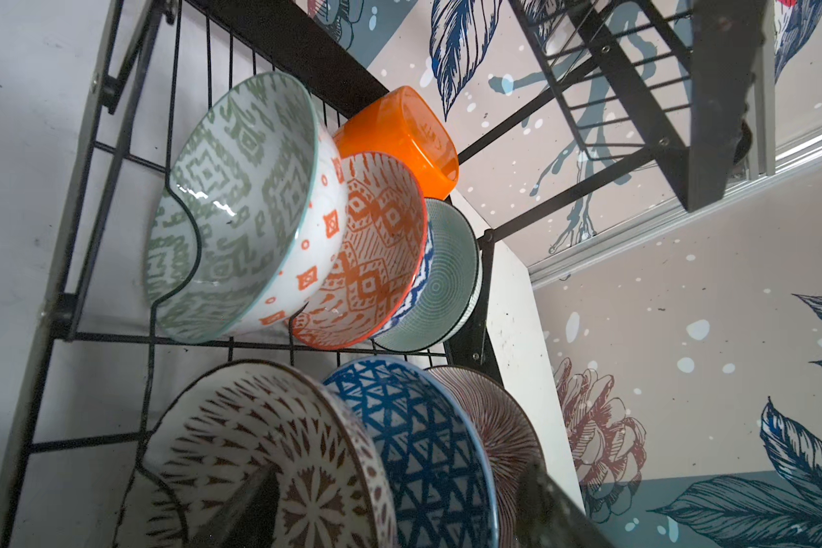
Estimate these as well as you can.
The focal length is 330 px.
Question: The rack at x=273, y=27 sideways from the fingers: how far (millimetres)?
Answer: 102 mm left, roughly.

Question: Approach-axis distance from fingertips to the rack at x=273, y=27, please. (in millimetres)
Answer: 275 mm or so.

Question: In the wrist camera's image, what's the vertical gap between the rack at x=273, y=27 and the gripper's pointing direction (millimetres)?
Answer: 145 mm up in the wrist view.

